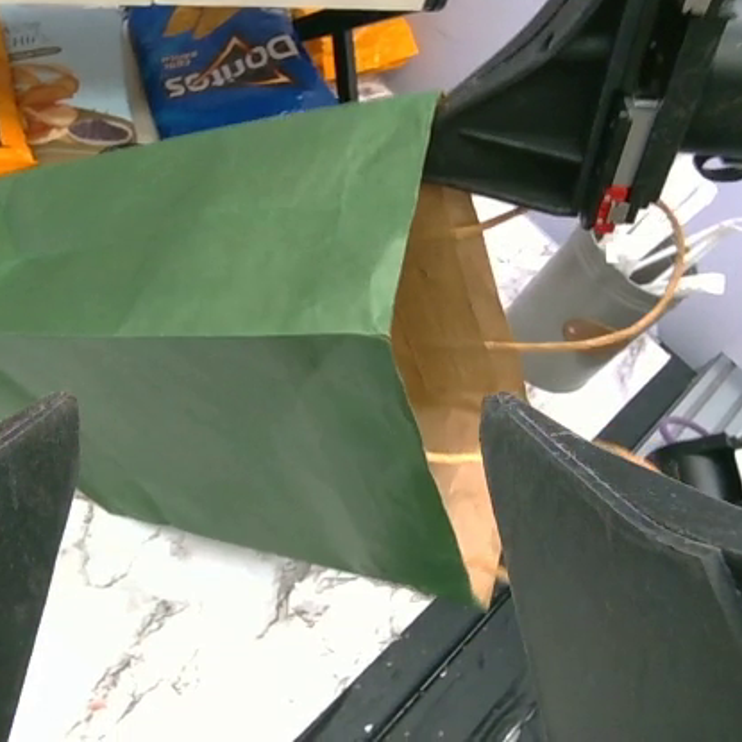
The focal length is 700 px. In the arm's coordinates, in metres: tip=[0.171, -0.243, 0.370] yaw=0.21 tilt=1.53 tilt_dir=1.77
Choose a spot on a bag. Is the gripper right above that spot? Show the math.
Bag: at (199, 295)
Spot straight below the gripper: (123, 693)
Gap right in the picture ~ -0.012 m, ignoring height (the point only appears right of the landing spot because of the viewpoint)
Gap up in the picture ~ 0.086 m
Picture right, in the arm's axes = (cos(yaw), sin(yaw)) = (cos(0.21), sin(0.21)) = (0.978, 0.208)
Picture up, in the arm's axes = (-sin(yaw), cos(yaw)) = (-0.208, 0.978)
Move = gap right * picture right + gap up * picture up = -0.012 * (0.978, 0.208) + 0.086 * (-0.208, 0.978) = (-0.030, 0.082) m
New position = tip + move = (0.171, -0.243) + (-0.030, 0.082) = (0.141, -0.161) m
Distance to move = sqrt((-0.030)**2 + 0.082**2) = 0.087 m
Lined up (within 0.02 m)? 0.087 >= 0.02, so no
